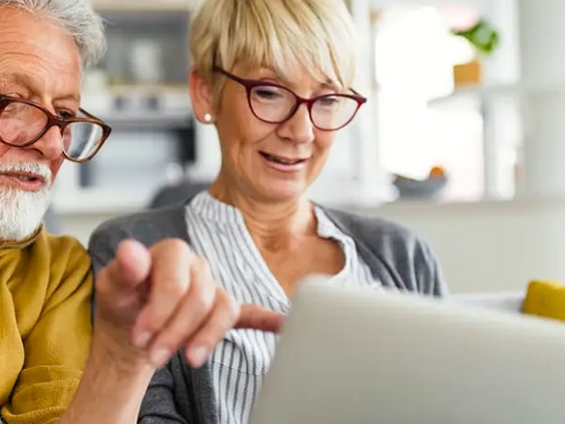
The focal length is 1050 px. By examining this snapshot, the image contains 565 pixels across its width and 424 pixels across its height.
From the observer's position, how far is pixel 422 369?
0.84 m

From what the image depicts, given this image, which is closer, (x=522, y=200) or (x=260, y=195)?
(x=260, y=195)

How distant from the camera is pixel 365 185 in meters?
6.93

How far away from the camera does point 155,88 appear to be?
20.2ft

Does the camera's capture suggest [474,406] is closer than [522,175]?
Yes

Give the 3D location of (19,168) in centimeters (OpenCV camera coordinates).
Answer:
(-37, -6, 149)

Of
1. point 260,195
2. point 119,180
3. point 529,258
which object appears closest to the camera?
point 260,195

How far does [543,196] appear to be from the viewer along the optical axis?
321 centimetres

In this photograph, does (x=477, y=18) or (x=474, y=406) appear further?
(x=477, y=18)

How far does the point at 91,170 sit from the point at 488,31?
121 inches

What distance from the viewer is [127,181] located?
246 inches

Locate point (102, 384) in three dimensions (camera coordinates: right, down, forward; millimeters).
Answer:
(-192, 184, 1106)

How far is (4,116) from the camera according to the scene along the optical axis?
1483 mm

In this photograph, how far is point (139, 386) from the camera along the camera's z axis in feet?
3.64

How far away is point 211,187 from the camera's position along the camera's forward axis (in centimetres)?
181

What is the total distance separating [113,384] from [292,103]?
2.27 feet

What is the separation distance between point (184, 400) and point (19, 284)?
0.29m

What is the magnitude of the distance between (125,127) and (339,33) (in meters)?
4.71

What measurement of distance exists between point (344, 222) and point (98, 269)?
44 cm

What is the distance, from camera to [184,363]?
154 centimetres

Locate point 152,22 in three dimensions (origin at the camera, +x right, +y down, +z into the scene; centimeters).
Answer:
(-80, -115, 642)

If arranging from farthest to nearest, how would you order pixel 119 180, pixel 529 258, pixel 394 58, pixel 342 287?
pixel 394 58
pixel 119 180
pixel 529 258
pixel 342 287

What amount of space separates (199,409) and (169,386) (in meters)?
0.06
